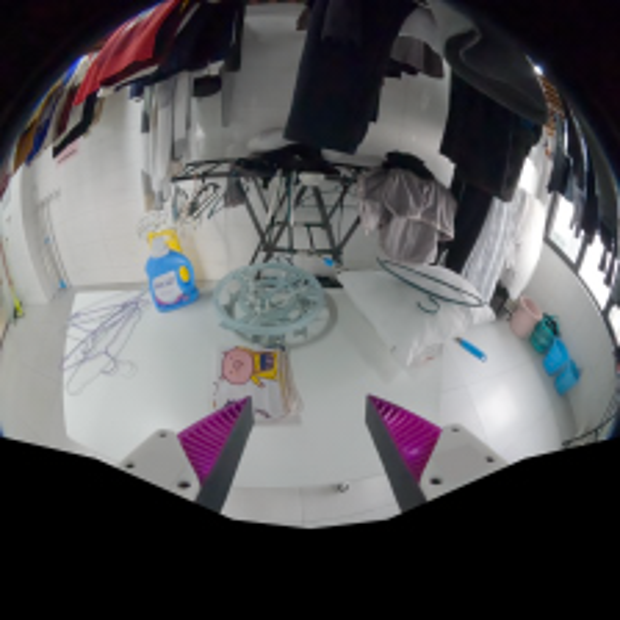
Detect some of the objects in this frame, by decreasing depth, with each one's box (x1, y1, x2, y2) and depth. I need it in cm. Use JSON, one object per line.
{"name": "black metal rack", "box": [172, 158, 365, 263], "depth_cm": 133.3}
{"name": "black trousers", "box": [437, 169, 493, 274], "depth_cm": 109.5}
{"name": "blue detergent bottle", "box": [147, 238, 199, 313], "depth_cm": 64.2}
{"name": "folded cartoon cloth", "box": [213, 346, 302, 421], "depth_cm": 53.3}

